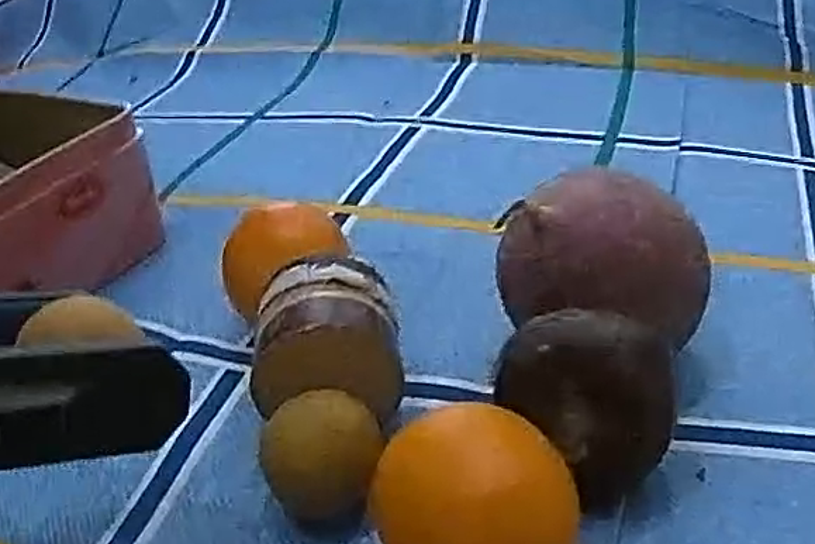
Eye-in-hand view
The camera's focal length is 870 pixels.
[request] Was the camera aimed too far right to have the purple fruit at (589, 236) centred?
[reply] no
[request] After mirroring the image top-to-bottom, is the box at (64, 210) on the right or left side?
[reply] left
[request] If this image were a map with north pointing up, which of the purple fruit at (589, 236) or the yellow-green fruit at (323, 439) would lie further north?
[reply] the purple fruit
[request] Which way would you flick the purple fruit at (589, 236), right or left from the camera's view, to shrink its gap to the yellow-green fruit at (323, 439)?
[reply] left
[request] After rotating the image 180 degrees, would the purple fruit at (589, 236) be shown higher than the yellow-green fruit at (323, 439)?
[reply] no
